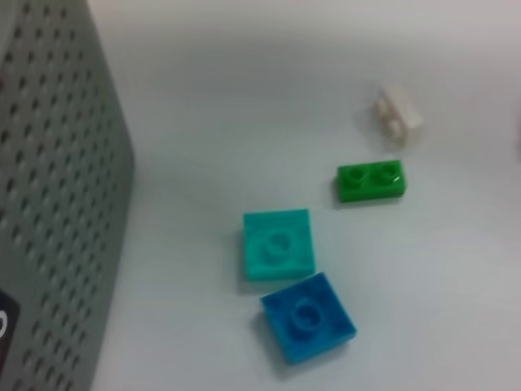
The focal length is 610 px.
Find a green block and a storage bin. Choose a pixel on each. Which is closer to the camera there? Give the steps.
Green block: at (371, 181), depth ≈ 30.0 cm
Storage bin: at (11, 252), depth ≈ 18.5 cm
Compare the depths: 18.5 < 30.0
Closer to the camera: storage bin
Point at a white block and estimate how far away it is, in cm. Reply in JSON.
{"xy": [400, 112], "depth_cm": 31.7}
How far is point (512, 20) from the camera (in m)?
0.348
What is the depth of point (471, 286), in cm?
27.8
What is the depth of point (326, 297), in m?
0.274
